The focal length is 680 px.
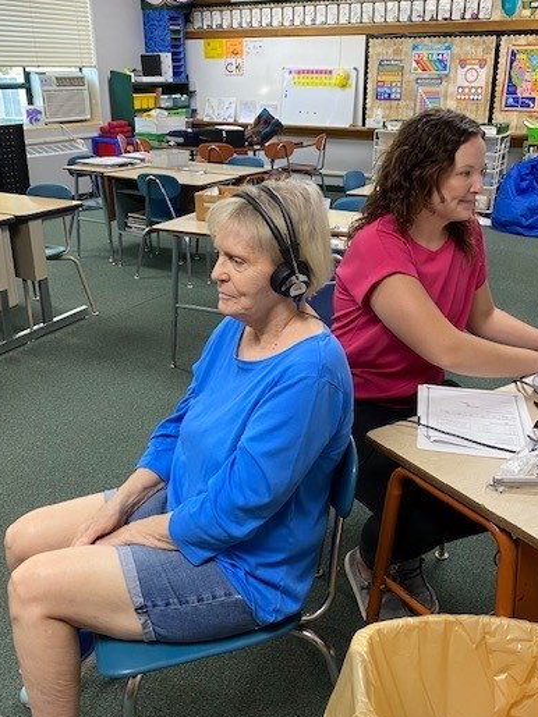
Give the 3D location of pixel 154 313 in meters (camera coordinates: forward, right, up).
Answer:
(4.33, -0.73, 0.28)

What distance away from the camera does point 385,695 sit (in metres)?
1.06

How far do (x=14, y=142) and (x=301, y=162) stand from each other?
378 centimetres

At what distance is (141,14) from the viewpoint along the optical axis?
8.17 meters

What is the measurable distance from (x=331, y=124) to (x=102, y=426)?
6.16 metres

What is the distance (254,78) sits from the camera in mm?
8389

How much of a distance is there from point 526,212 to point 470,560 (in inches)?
198

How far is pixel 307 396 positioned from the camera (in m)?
1.15

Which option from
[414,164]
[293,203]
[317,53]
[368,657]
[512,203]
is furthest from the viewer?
[317,53]

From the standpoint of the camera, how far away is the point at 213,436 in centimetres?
128

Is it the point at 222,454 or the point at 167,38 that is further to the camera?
the point at 167,38

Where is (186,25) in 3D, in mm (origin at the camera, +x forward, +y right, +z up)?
(8563, -1052, 4230)

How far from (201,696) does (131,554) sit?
0.59 metres

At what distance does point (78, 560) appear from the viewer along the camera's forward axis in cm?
122

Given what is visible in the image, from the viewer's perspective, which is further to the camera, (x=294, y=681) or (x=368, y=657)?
(x=294, y=681)

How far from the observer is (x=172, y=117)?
7.83 m

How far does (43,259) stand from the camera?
368 centimetres

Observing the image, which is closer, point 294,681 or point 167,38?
point 294,681

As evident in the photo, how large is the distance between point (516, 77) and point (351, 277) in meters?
6.31

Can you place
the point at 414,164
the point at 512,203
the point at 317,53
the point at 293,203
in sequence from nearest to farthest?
the point at 293,203 → the point at 414,164 → the point at 512,203 → the point at 317,53

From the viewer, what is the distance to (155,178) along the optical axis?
4.69 m

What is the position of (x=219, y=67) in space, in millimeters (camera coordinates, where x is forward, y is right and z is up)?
(8569, -628, 3700)

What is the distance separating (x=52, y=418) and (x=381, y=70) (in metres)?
6.15
